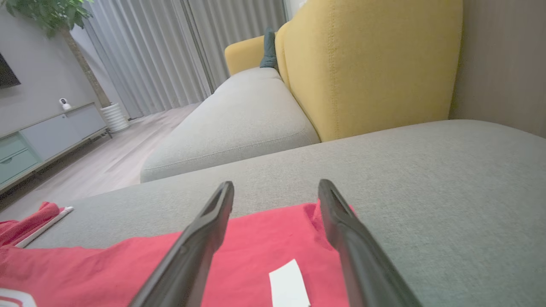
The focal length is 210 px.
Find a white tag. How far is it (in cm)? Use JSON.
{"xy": [288, 293], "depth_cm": 14.6}
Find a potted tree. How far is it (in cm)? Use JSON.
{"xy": [57, 14], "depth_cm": 228.0}
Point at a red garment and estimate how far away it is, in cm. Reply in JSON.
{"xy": [76, 276], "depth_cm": 20.4}
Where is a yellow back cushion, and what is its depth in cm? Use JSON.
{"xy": [368, 50], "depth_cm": 42.3}
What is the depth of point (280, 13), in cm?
305.7
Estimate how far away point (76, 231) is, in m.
0.321
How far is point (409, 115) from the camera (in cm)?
49.2
